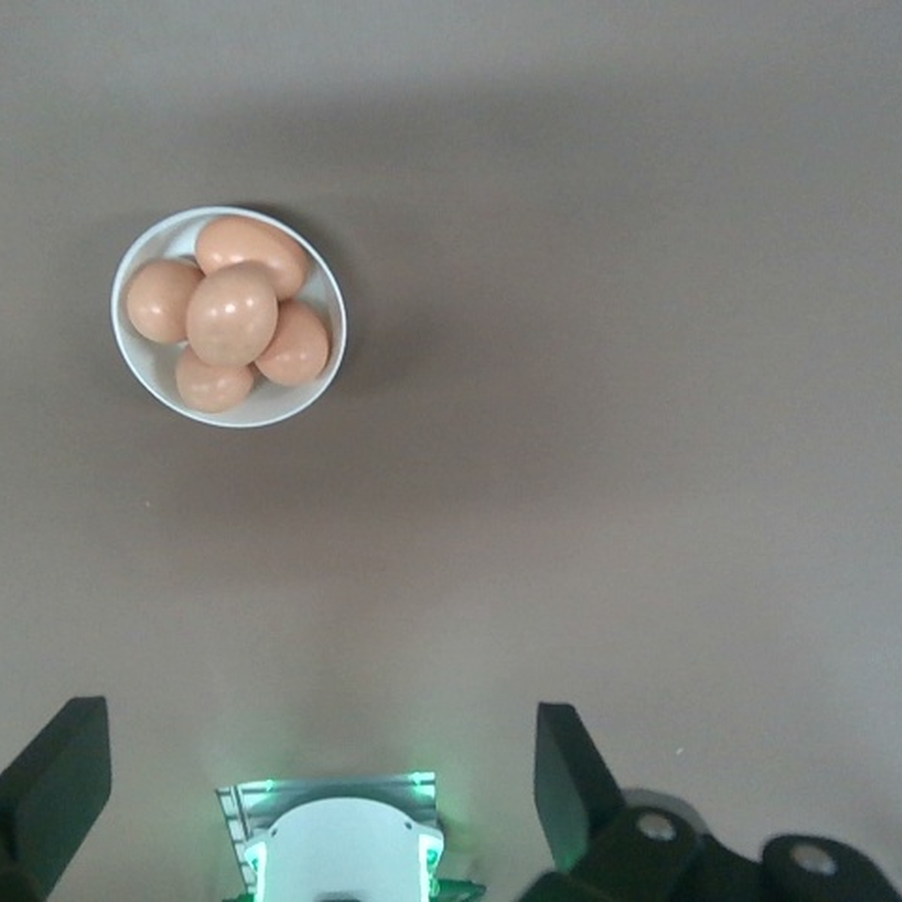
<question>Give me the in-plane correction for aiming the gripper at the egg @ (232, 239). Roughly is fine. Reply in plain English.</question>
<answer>To aim the arm at the egg @ (232, 239), jog it 2 inches to the left and 6 inches up.</answer>
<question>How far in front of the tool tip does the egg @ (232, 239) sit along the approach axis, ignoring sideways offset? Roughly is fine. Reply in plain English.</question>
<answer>The egg @ (232, 239) lies ahead of the gripper tips, along the gripper axis, by 8 inches.</answer>
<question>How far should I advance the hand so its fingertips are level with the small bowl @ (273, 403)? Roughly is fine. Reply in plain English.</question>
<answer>The fingertips would draw even with the small bowl after a forward move of 10 inches.</answer>
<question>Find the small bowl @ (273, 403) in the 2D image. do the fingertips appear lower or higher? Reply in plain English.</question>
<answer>The fingertips are lower in the 2D image.</answer>
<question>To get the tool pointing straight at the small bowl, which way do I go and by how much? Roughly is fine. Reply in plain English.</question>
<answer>To aim the arm at the small bowl, jog it 2 inches to the left and 2 inches up.</answer>
